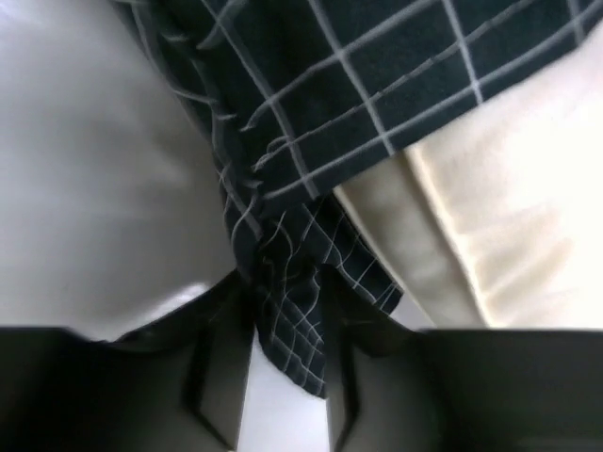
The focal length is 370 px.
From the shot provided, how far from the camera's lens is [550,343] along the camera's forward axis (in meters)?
0.032

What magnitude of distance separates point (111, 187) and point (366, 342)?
0.095 metres

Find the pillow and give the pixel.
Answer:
(508, 217)

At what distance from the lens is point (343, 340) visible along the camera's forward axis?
7.1cm

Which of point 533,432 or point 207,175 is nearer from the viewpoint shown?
point 533,432

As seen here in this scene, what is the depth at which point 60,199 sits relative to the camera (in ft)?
0.363

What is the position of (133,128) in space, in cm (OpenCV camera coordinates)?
(-5.3, -3.2, 11.6)

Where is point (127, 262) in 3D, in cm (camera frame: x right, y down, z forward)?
(-6.0, 1.2, 12.7)

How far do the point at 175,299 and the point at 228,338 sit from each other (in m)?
0.063

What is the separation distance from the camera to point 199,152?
130mm

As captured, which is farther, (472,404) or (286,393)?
(286,393)

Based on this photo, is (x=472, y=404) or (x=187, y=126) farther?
(x=187, y=126)

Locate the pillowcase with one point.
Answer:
(292, 311)

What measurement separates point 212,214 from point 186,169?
20mm

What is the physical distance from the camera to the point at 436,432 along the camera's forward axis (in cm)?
2.7

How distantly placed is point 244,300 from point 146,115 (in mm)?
68

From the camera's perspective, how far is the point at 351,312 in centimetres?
9.0

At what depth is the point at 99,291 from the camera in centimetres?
12.5

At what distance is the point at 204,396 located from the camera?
0.067 meters
